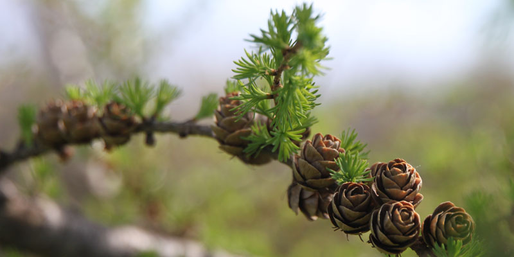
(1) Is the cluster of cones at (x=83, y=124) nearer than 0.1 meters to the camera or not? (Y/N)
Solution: N.
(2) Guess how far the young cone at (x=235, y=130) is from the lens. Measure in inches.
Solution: 5.4
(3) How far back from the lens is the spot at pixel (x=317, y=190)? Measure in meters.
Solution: 0.127
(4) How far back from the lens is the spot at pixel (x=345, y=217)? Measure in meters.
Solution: 0.113
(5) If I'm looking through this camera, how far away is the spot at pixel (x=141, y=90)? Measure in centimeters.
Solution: 16.4
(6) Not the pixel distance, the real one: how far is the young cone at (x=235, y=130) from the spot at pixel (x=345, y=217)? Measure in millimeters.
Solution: 47
